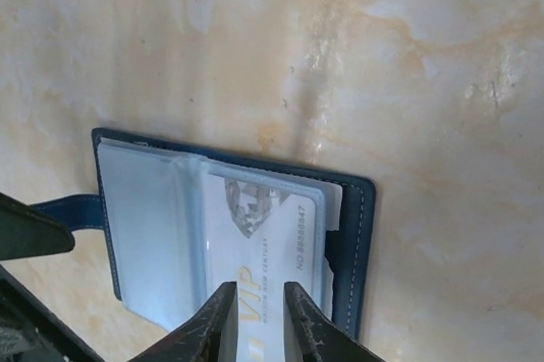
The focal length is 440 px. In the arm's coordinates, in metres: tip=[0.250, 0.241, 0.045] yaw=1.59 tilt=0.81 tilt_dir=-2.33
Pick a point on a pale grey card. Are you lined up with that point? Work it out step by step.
Pale grey card: at (272, 238)
Going straight down, the gripper lands at: (297, 268)
Offset right in the picture ~ -0.011 m
Offset up in the picture ~ 0.009 m
Picture right, in the arm's axes = (cos(yaw), sin(yaw)) = (cos(1.59), sin(1.59)) = (-0.019, 1.000)
Picture up, in the arm's axes = (-sin(yaw), cos(yaw)) = (-1.000, -0.019)
Move = offset right * picture right + offset up * picture up = -0.011 * (-0.019, 1.000) + 0.009 * (-1.000, -0.019) = (-0.009, -0.011) m
Goal = tip + move = (0.250, 0.241) + (-0.009, -0.011) = (0.241, 0.230) m
Length of the move = sqrt((-0.009)**2 + (-0.011)**2) = 0.014 m
Lined up (within 0.02 m)? 0.014 < 0.02, so yes
